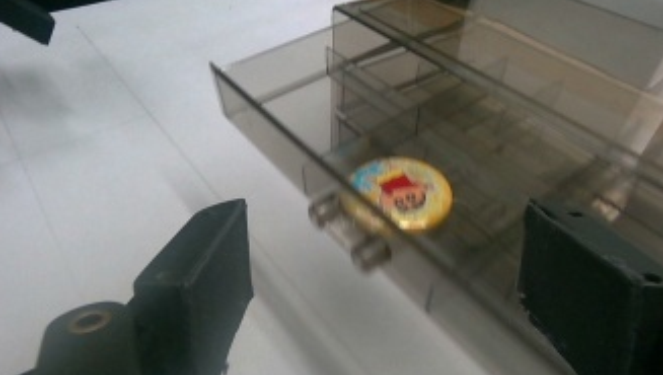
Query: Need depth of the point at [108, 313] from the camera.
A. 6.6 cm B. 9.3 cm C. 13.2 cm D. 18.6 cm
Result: A.
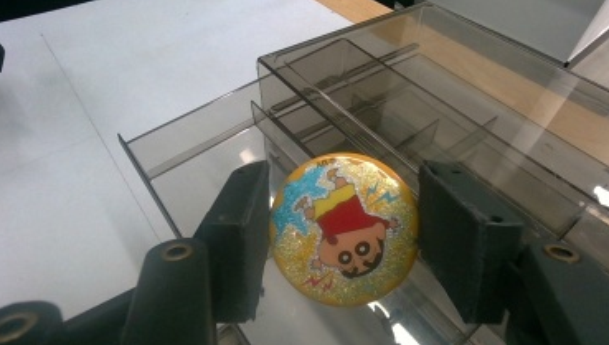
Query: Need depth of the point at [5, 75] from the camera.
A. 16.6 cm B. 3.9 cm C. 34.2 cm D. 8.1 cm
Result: C.
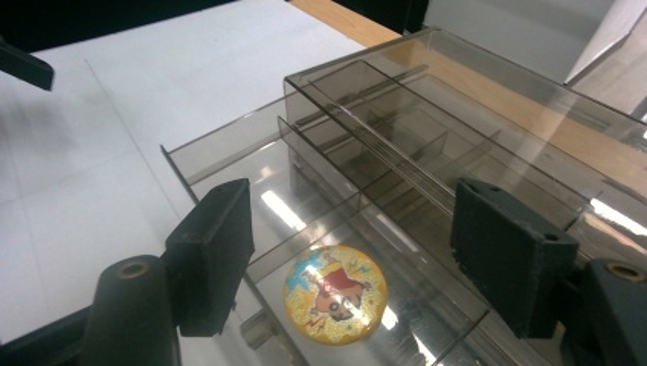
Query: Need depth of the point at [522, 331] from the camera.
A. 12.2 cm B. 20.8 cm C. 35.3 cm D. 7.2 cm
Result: D.
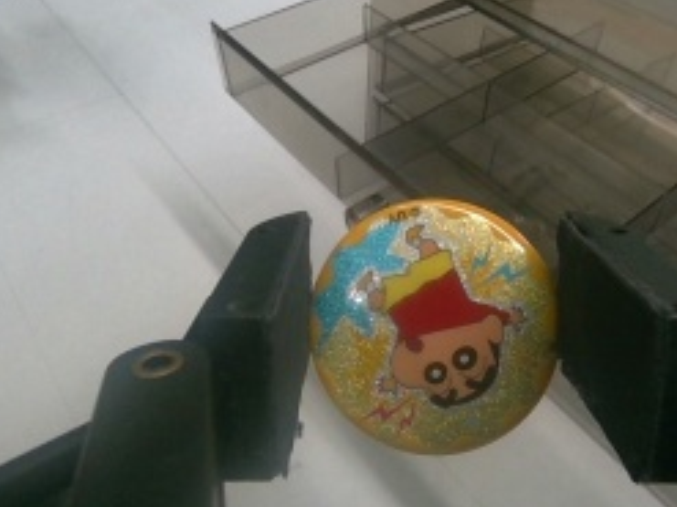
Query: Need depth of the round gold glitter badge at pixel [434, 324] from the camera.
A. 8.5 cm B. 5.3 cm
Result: A.
